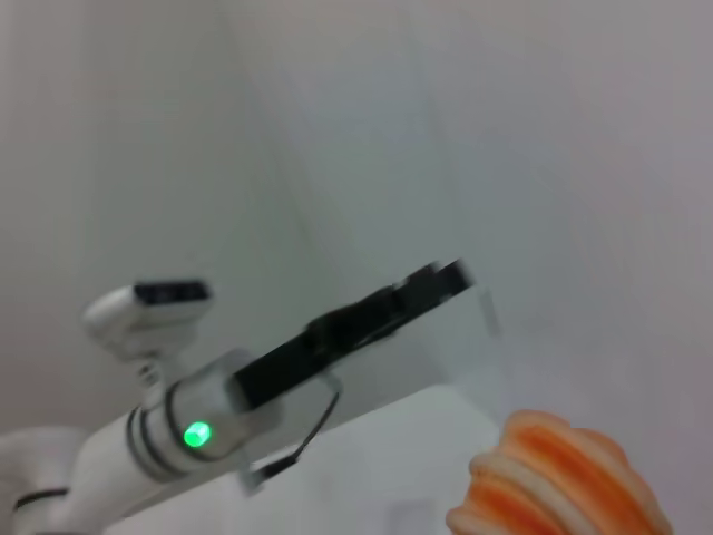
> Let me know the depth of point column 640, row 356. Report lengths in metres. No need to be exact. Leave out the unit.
0.47
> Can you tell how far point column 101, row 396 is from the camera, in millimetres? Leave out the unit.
1103
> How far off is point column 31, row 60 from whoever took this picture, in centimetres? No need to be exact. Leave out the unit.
95
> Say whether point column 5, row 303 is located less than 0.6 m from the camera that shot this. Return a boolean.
False
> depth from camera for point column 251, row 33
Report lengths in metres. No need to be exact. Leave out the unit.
1.02
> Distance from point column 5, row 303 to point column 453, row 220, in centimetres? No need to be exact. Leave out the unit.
74
